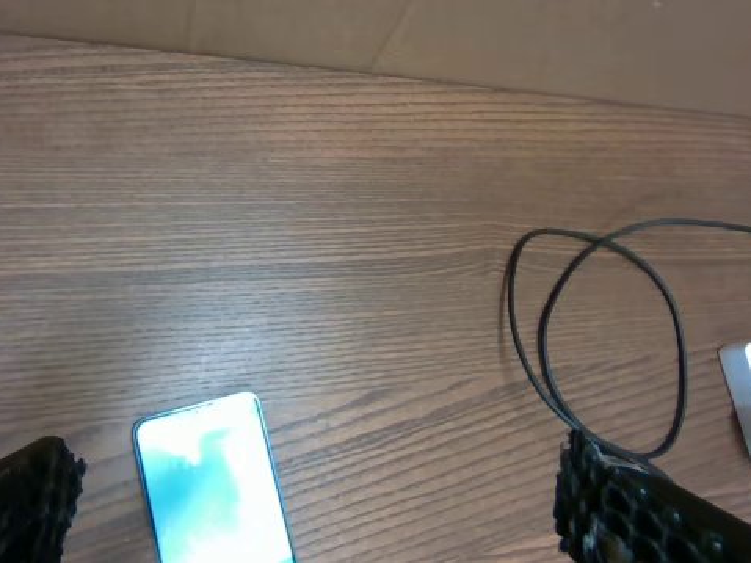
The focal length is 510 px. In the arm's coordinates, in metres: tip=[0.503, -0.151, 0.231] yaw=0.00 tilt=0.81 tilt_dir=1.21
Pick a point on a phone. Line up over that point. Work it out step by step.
Phone: pixel (204, 457)
Where the gripper would land: (186, 440)
Error right in the image ≈ 0.012 m
Error up in the image ≈ -0.009 m
Image right, in the arm's axes = (cos(yaw), sin(yaw)) = (cos(0.00), sin(0.00)) = (1.000, 0.000)
Image up, in the arm's axes = (-sin(yaw), cos(yaw)) = (0.000, 1.000)
Move = error right × image right + error up × image up = 0.012 × (1.000, 0.000) + (-0.009) × (0.000, 1.000) = (0.012, -0.009) m
Target = tip + move = (0.503, -0.151) + (0.012, -0.009) = (0.515, -0.160) m
Length of the move = √(0.012² + (-0.009)²) = 0.015 m
Lined up already (within 0.02 m)? 0.015 < 0.02, so yes
